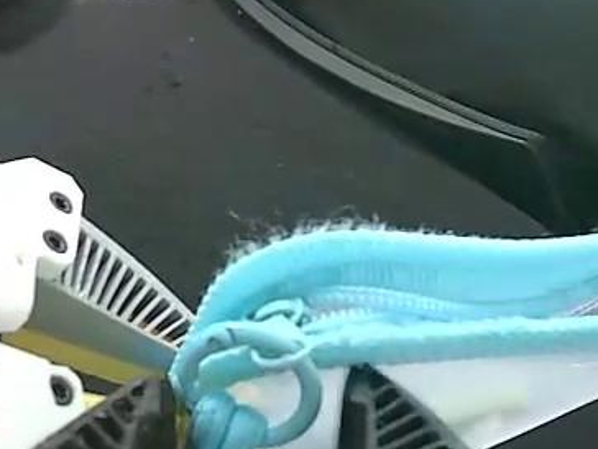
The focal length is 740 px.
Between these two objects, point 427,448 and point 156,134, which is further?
point 156,134

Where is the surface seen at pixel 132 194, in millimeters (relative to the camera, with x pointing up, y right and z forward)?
(18, -99, 435)

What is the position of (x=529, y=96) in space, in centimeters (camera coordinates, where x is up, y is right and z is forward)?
(9.6, 17.4, 58.0)

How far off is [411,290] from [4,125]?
1.248 feet

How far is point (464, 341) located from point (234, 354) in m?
0.046

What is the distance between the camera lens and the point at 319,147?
50.9 centimetres

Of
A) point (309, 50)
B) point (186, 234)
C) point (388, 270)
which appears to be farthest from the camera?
point (309, 50)

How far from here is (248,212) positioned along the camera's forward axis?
0.443m

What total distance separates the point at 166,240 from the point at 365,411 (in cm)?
30.6

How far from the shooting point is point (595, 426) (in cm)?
37.1

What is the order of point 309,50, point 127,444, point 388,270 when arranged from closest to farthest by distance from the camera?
point 127,444
point 388,270
point 309,50

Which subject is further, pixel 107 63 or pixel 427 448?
pixel 107 63

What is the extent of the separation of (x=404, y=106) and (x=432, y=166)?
64 millimetres

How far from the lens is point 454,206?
1.596ft

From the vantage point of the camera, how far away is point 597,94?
0.570m

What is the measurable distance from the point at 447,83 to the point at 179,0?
0.233m

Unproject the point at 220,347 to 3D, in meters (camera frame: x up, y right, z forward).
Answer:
(-0.022, -0.014, 0.129)

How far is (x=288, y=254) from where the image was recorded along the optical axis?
0.147m

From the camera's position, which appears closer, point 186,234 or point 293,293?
point 293,293

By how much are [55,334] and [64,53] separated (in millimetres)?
414

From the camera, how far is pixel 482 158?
0.562 metres

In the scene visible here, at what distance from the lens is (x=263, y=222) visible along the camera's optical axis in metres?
0.439

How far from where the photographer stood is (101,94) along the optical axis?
0.507 m
